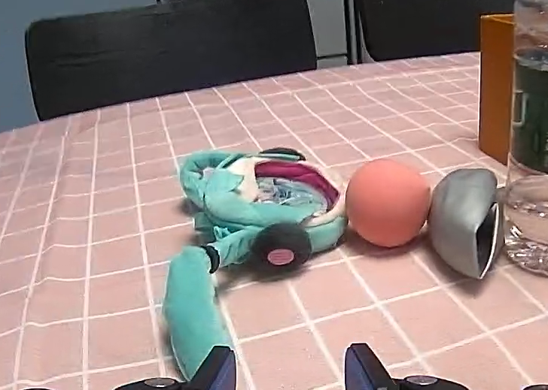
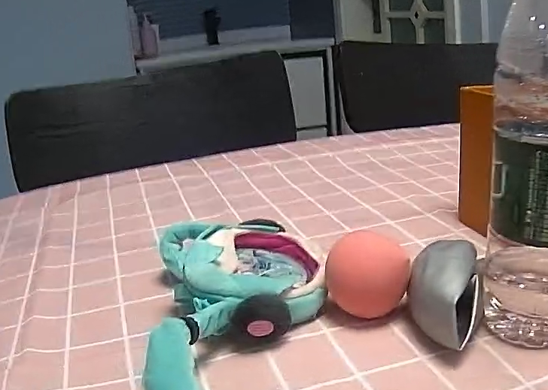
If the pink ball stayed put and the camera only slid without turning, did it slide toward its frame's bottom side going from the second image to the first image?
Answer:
yes
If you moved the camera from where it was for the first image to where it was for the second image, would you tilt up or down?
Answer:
up
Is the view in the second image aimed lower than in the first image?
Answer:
no
